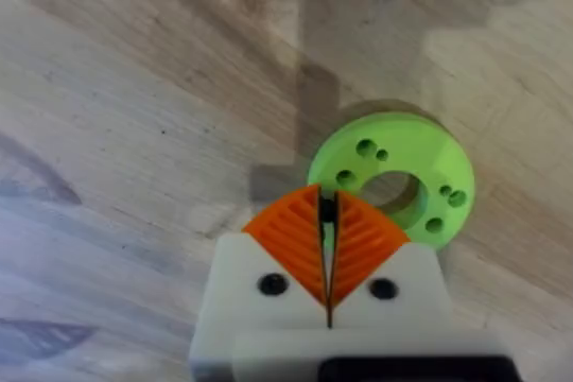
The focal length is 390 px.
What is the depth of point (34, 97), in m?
0.190
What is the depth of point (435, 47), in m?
0.190
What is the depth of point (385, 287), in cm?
11.4
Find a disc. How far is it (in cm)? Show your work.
Position in the image: (423, 175)
Endpoints: (334, 132), (471, 207)
Apparent span = √((471 - 334)² + (207 - 132)²) = 156 px
Actual span ≈ 8.1 cm
Distance from the camera = focal length × actual span / apparent span = 390 × 8.1 / 156 = 20.2 cm
